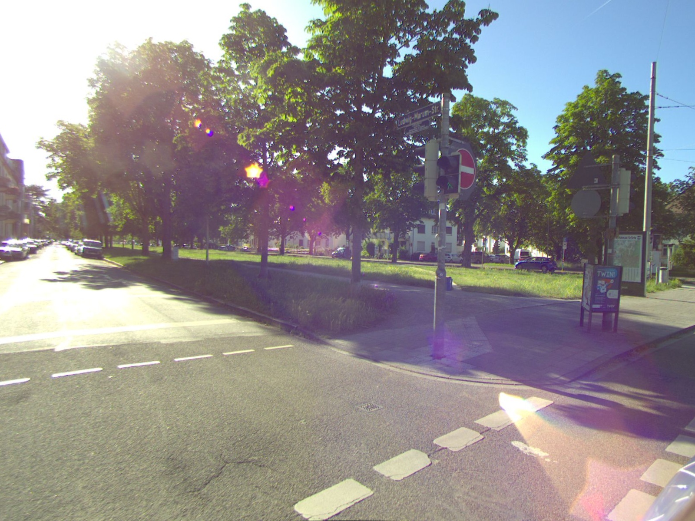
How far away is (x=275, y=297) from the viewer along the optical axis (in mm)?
12328

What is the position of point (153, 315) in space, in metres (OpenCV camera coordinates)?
(-4.21, 1.15, 9.35)

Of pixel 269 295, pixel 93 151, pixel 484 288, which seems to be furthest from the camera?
pixel 93 151

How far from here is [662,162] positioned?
28.5m

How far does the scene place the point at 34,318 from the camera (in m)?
8.51

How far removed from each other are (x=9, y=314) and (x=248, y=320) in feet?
15.7

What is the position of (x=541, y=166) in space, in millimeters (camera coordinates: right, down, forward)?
(17481, -8146, 38763)

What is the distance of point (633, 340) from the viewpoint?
749cm

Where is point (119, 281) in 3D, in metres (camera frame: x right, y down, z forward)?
(-8.62, 0.78, 16.30)

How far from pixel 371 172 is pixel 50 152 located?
26861mm

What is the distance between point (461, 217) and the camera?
127 feet

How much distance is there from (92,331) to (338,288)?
6.13 meters

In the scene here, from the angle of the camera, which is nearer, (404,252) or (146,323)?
(146,323)

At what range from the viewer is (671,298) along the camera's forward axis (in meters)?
14.7

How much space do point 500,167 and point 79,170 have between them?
105 feet

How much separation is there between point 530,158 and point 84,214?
5966 cm

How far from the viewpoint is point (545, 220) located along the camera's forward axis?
5183 cm

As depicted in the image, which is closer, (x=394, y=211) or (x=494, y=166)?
(x=494, y=166)

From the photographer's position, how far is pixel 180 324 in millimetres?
8541

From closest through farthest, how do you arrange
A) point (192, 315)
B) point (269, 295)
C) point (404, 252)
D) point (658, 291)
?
point (192, 315) → point (269, 295) → point (658, 291) → point (404, 252)

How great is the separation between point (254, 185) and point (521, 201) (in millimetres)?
32797

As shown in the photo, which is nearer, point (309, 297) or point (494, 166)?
point (309, 297)

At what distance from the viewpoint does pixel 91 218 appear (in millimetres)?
65307
